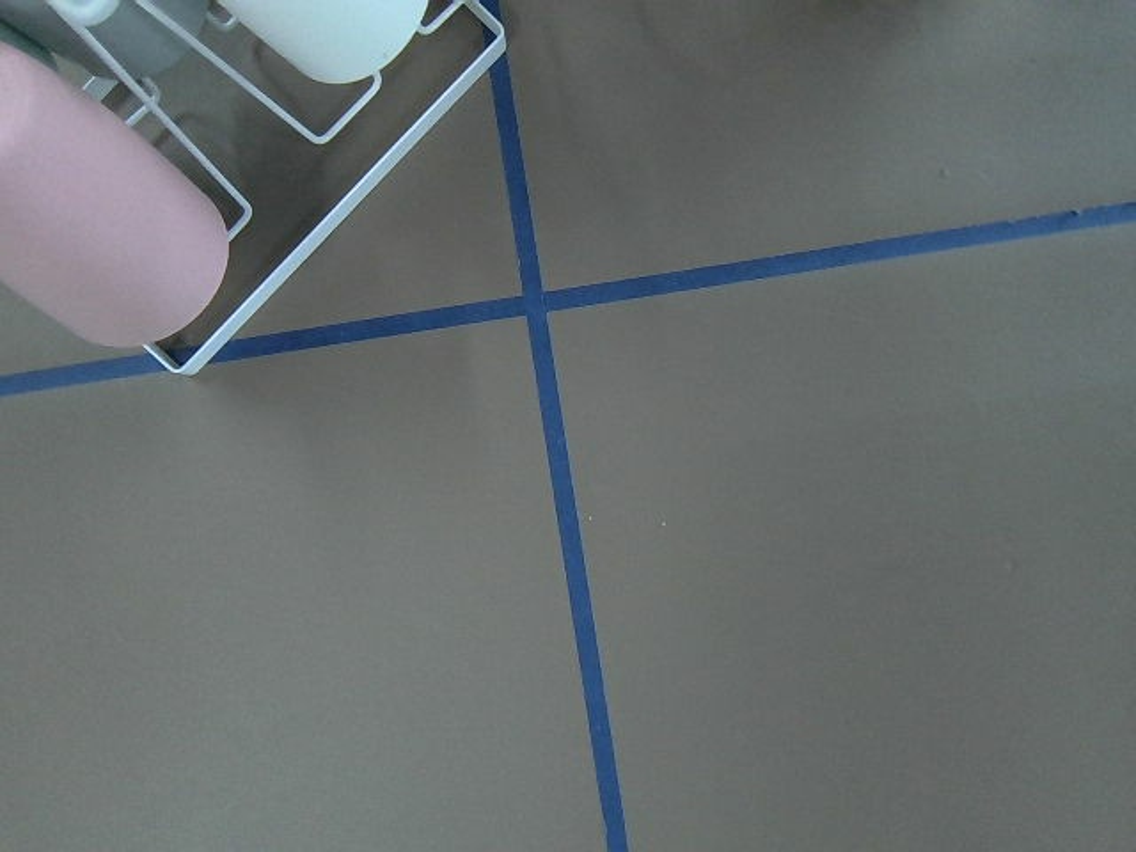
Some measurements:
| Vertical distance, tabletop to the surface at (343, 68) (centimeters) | 8.9 |
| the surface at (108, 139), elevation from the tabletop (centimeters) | 12.5 |
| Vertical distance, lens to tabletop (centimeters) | 40.5 |
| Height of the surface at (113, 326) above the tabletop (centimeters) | 8.4 |
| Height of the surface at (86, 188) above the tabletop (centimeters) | 13.1 |
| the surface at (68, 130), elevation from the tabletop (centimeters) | 14.2 |
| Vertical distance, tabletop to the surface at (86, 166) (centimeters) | 13.3 |
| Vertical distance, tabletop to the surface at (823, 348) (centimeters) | 0.0 |
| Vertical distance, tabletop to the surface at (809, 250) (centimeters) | 0.0 |
